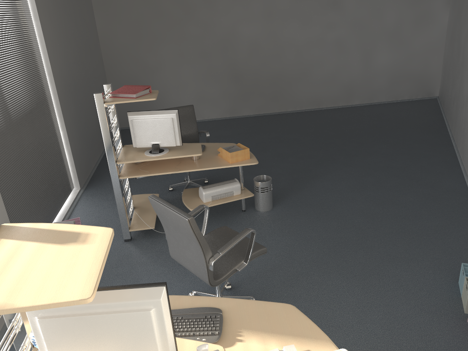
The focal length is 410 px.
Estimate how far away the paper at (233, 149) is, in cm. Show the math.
Opposite edges: (222, 148), (242, 148)
Physical size ≈ 20.3 cm
Size in the image = 242 - 222 = 20 px
Distance from the camera = focal length * physical size / size in the image = 410 * 20.3 / 20 = 416.1 cm
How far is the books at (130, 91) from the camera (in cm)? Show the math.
Opposite edges: (110, 92), (151, 92)
Physical size ≈ 39.7 cm
Size in the image = 151 - 110 = 41 px
Distance from the camera = focal length * physical size / size in the image = 410 * 39.7 / 41 = 397.0 cm
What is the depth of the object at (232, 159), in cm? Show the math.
Opposite edges: (218, 156), (249, 154)
Physical size ≈ 33.3 cm
Size in the image = sqrt((249 - 218)^2 + (156 - 154)^2) = 31 px
Distance from the camera = focal length * physical size / size in the image = 410 * 33.3 / 31 = 440.4 cm
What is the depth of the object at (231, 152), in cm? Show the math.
Opposite edges: (217, 150), (249, 151)
Physical size ≈ 33.4 cm
Size in the image = sqrt((249 - 217)^2 + (151 - 150)^2) = 32 px
Distance from the camera = focal length * physical size / size in the image = 410 * 33.4 / 32 = 427.9 cm
